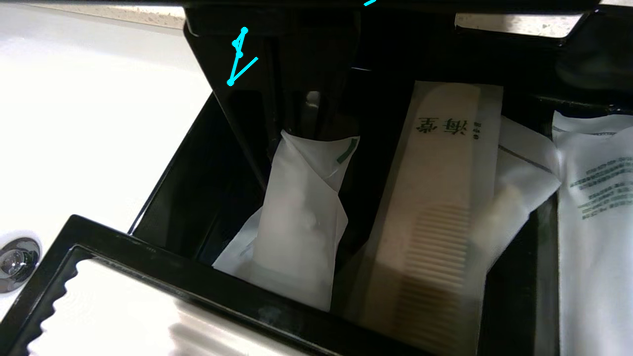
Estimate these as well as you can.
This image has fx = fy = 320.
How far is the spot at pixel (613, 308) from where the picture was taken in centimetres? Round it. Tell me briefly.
Around 9 cm.
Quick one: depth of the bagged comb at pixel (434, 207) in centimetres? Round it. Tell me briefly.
That's 12 cm.
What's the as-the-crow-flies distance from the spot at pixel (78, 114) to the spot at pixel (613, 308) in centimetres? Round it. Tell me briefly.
The distance is about 51 cm.
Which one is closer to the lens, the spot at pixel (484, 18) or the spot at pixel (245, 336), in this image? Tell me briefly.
The spot at pixel (245, 336) sits closer.
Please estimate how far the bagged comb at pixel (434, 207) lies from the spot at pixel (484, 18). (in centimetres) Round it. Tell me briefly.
roughly 8 cm
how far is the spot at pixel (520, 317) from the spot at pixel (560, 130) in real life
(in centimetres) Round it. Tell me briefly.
Best guess: 8 cm.
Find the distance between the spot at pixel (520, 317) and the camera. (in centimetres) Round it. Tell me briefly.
The camera is 10 cm from the spot at pixel (520, 317).
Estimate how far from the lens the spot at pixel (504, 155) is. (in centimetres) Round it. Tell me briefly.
Looks like 13 cm.
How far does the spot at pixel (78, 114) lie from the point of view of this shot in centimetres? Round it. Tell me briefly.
40 cm or so.
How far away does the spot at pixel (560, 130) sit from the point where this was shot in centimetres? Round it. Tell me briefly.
Its depth is about 14 cm.
